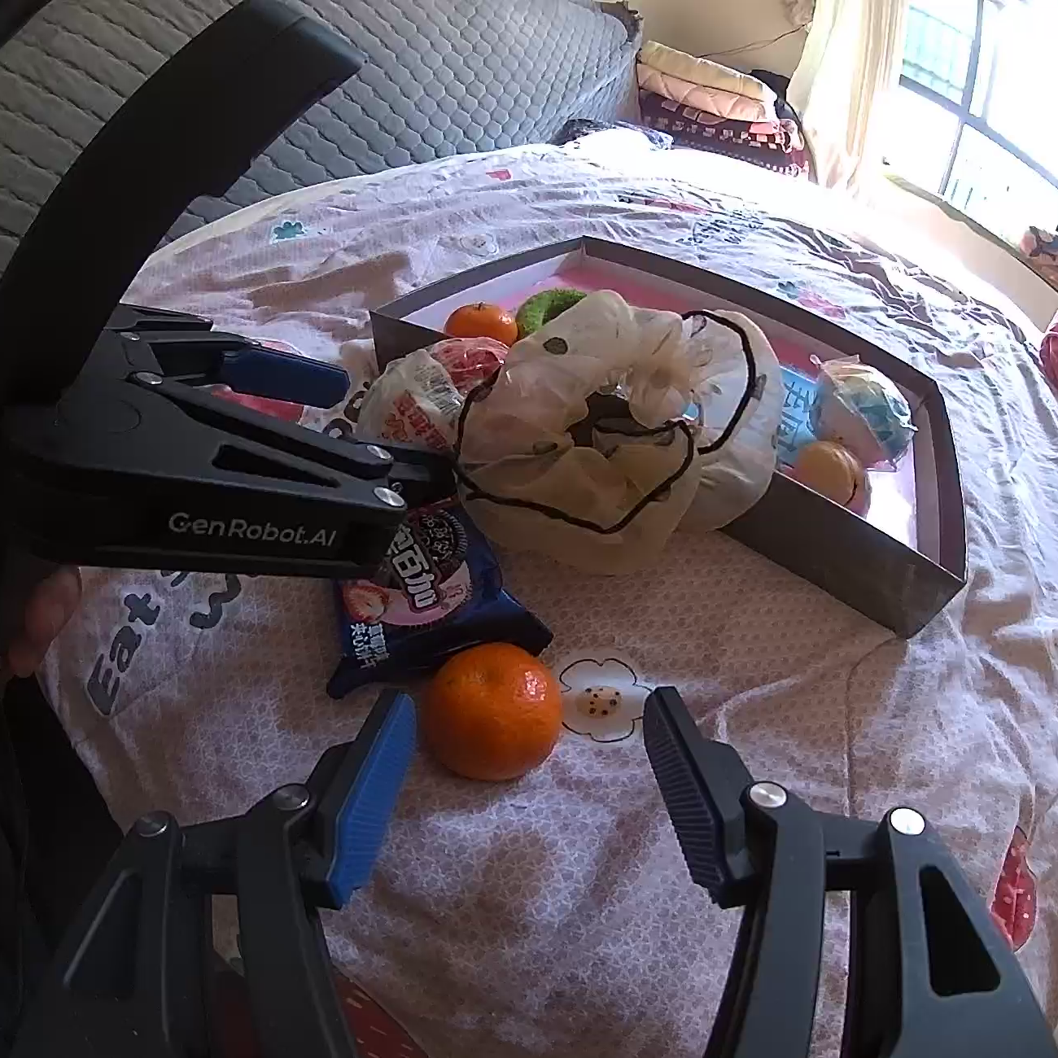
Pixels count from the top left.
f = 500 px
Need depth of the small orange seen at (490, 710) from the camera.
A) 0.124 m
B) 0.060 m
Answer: A
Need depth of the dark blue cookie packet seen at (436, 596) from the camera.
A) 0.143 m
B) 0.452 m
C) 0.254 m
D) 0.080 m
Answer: A
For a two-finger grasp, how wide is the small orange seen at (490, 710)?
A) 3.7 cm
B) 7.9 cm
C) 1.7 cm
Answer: A
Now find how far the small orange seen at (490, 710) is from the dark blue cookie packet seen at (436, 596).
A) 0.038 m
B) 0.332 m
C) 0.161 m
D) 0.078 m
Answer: A
